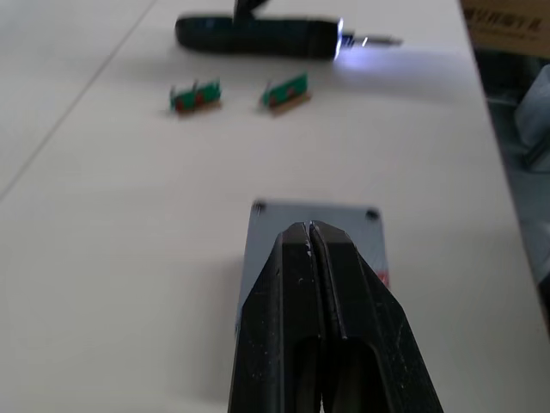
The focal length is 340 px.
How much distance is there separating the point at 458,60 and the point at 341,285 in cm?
39.5

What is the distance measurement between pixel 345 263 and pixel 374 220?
126 mm

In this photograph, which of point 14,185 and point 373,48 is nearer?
point 14,185

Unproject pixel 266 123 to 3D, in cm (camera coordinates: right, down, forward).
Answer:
(-0.8, -7.4, 30.7)

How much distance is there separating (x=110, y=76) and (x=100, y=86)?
18 mm

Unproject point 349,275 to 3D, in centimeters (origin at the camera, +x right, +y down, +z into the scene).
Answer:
(1.4, 1.4, 6.7)

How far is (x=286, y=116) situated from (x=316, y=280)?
0.263 metres

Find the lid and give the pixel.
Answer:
[316,215]

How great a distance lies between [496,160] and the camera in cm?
28.5

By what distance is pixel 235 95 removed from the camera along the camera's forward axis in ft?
1.079

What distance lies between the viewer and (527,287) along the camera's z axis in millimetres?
221

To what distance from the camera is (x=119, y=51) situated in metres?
0.377

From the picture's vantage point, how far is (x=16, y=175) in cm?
27.4

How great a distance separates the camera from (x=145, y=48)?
1.241 ft

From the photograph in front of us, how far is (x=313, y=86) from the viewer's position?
337 millimetres

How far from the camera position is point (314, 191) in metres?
0.264

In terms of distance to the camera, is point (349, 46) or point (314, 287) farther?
point (349, 46)
